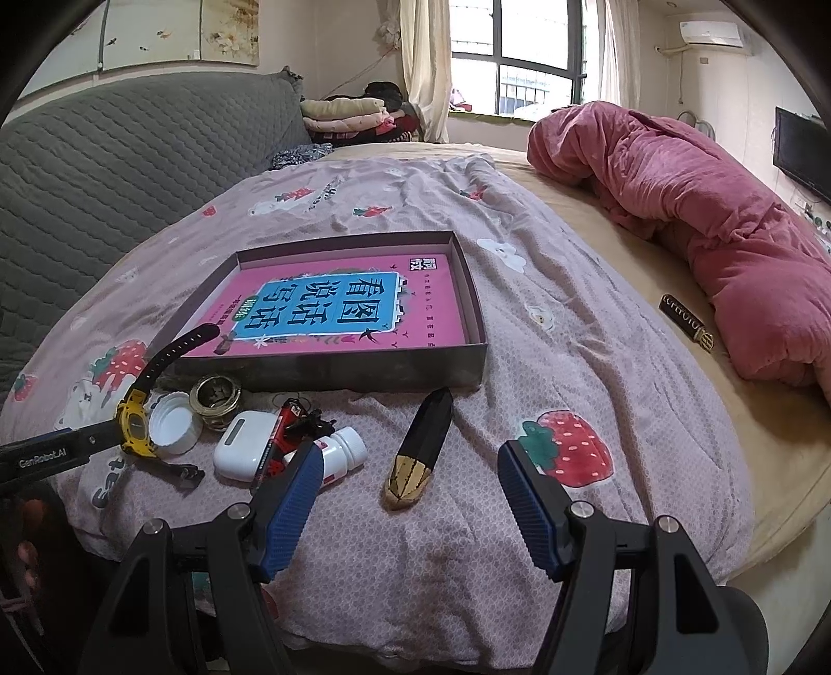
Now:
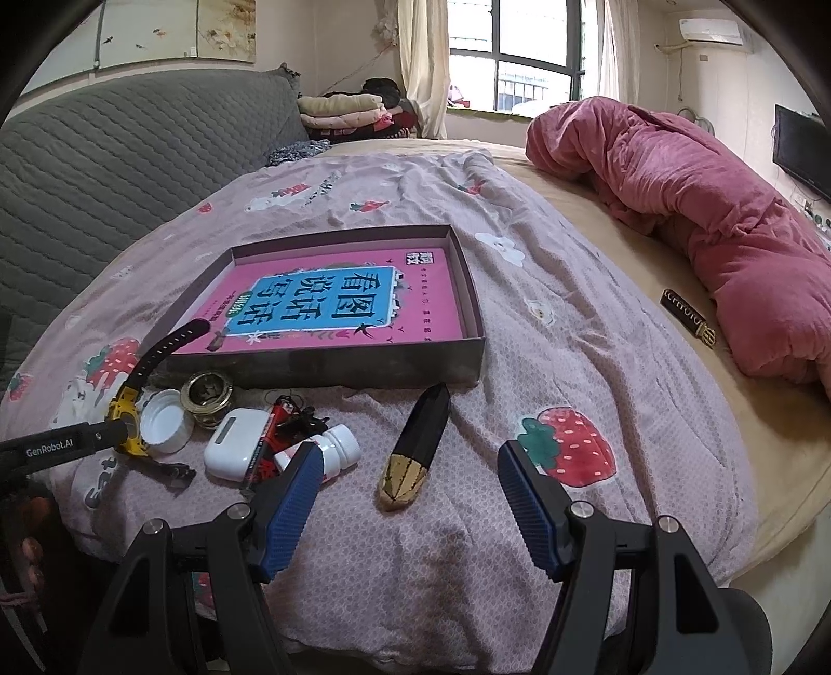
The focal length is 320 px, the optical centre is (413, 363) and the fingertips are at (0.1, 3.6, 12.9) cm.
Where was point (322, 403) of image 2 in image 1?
[329, 406]
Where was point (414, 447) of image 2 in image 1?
[419, 449]
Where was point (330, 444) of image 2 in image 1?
[338, 446]
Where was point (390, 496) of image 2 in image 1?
[396, 495]
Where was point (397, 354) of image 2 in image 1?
[402, 359]
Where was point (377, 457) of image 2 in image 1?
[383, 458]
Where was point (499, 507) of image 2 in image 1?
[500, 506]
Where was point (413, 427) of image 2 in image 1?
[417, 429]
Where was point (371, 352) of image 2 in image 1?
[376, 357]
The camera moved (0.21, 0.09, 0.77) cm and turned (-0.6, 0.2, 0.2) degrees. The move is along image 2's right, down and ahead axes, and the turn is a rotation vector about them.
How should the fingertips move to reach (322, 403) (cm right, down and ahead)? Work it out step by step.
Same point in image 1: (329, 406)
Lens distortion: small
Corrected for the turn = (329, 406) rotated by (0.6, -0.2, -0.2) degrees = (328, 403)
Shift in x = 328 − 322 = 6 px, too small to triangulate
Estimated depth ≈ 21.8 cm
Right of the camera ≈ -6.4 cm
Down from the camera ≈ 2.8 cm
From the fingertips = (right, down, depth) − fingertips = (-6.4, 2.8, 21.8) − (0.1, 3.6, 12.9) = (-6.5, -0.8, 8.9) cm
Between the fingers? no
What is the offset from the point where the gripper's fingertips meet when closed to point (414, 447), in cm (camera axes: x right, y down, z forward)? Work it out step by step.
Same point in image 1: (419, 449)
Lens distortion: small
Corrected for the turn = (419, 449) rotated by (0.6, -0.2, -0.2) degrees = (418, 445)
Shift in x = 418 − 414 = 4 px, too small to triangulate
Estimated depth ≈ 17.5 cm
Right of the camera = (x − centre x) × depth / focal length = (414 − 413) × 17.5 / 320 = 0.1 cm
Down from the camera = (y − centre y) × depth / focal length = (447 − 363) × 17.5 / 320 = 4.6 cm
From the fingertips = (right, down, depth) − fingertips = (0.1, 4.6, 17.5) − (0.1, 3.6, 12.9) = (0.0, 1.0, 4.6) cm
Between the fingers? no
